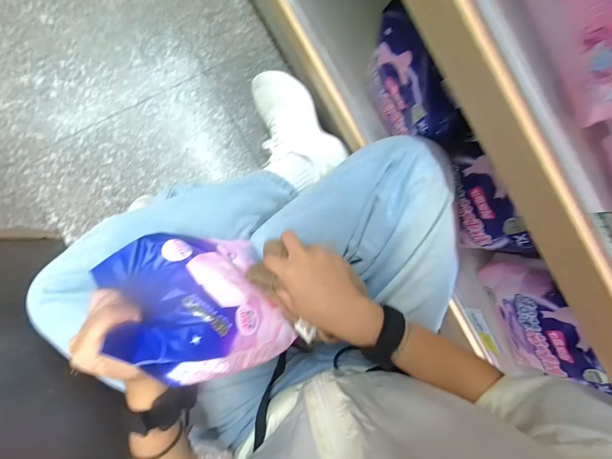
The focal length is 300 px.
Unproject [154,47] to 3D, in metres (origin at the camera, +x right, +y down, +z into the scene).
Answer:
(-0.299, -0.358, 0.583)

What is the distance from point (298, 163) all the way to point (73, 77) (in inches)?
18.36

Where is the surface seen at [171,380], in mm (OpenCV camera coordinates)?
(-124, 139, 273)

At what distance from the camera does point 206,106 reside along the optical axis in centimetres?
59.1

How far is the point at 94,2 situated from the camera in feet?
1.869

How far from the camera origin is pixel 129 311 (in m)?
0.255

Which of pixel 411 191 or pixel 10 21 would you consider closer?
pixel 411 191

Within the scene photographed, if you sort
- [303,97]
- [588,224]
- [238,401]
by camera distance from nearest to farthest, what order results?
[588,224] → [238,401] → [303,97]

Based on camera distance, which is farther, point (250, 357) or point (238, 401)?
point (238, 401)

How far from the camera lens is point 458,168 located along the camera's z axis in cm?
37.3

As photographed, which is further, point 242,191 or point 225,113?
point 225,113

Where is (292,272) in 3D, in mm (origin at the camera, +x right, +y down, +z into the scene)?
(-14, 46, 316)

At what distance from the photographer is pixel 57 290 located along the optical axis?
0.330 metres

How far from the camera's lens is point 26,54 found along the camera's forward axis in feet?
1.798

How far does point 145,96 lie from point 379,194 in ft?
1.677

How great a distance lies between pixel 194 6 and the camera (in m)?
0.602

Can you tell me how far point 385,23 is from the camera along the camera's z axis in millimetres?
332

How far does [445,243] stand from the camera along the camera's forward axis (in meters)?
0.372

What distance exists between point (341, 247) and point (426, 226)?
105 mm

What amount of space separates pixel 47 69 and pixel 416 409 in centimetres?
79.7

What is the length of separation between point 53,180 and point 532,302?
78.6cm

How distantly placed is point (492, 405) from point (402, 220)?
199 mm

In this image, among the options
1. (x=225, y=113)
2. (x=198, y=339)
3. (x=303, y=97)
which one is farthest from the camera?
(x=225, y=113)
